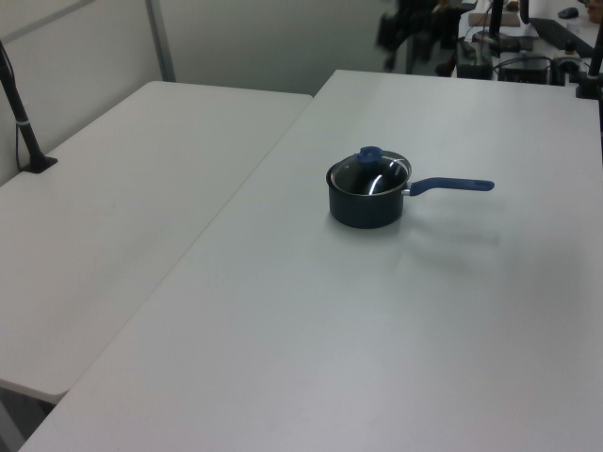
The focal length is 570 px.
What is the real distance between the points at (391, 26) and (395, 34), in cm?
3.7
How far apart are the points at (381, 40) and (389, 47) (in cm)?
2.2
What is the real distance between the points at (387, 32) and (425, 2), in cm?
8.1
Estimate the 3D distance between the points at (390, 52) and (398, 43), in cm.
2.0
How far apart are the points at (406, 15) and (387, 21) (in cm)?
3.9
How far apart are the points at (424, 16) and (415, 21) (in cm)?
2.9
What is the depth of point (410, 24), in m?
1.05
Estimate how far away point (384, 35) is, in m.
1.04
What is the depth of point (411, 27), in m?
1.05
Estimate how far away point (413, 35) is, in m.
1.07
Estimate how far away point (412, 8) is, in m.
1.02
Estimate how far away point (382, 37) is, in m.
1.05
